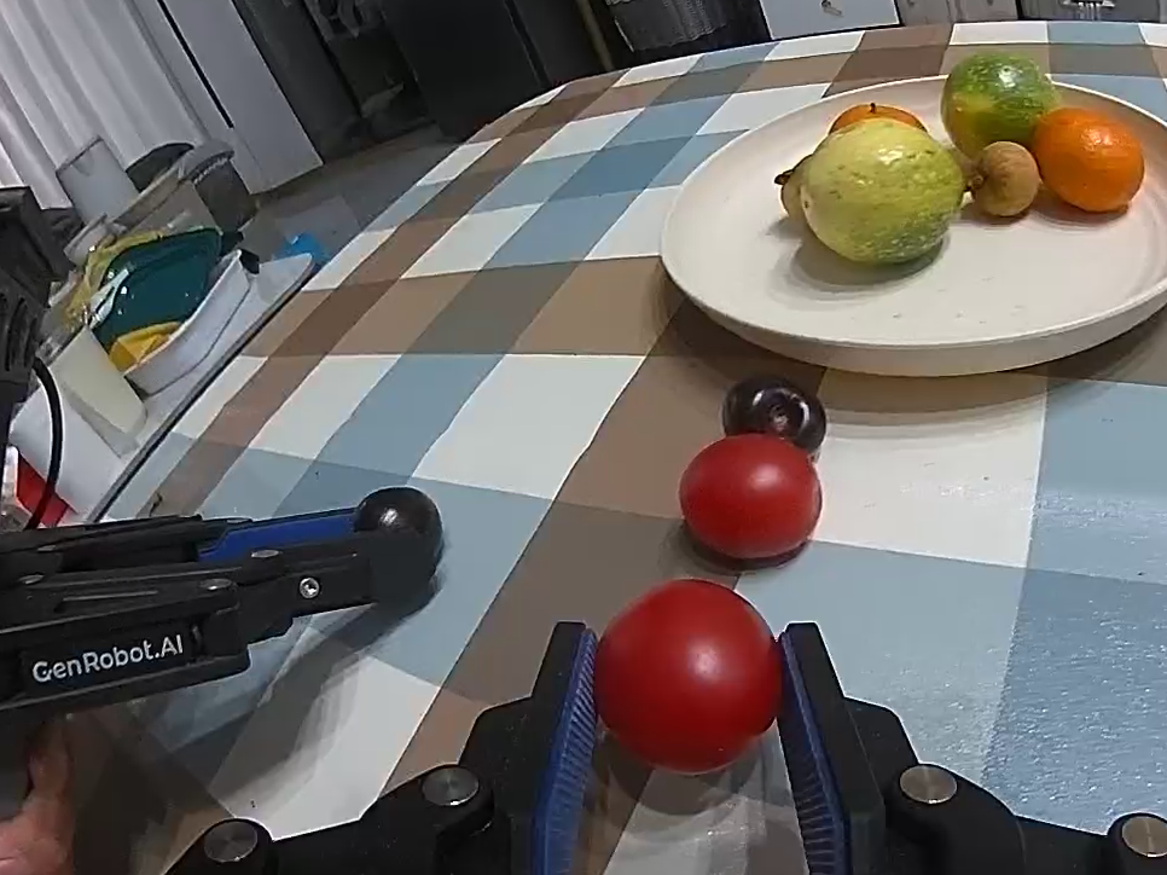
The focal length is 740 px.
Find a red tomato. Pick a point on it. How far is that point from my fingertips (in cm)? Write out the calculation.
Where the fingertips would meet: at (690, 671), depth ≈ 12.9 cm
Red tomato: at (753, 493), depth ≈ 17.0 cm
Forward = object depth − fingertip depth = 17.0 − 12.9 = 4.1 cm
Right of the fingertips ≈ 1.5 cm
Down from the fingertips ≈ -3.0 cm
Straight-line distance = √(forward² + right² + down²) = √(4.1² + 1.5² + (-3.0)²) = 5.3 cm
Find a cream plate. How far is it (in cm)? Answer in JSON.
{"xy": [1048, 285], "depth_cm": 21.8}
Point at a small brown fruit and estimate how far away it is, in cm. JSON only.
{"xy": [1008, 172], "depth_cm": 23.2}
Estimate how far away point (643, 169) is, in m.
0.39
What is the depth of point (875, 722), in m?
0.09
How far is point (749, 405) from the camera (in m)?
0.19
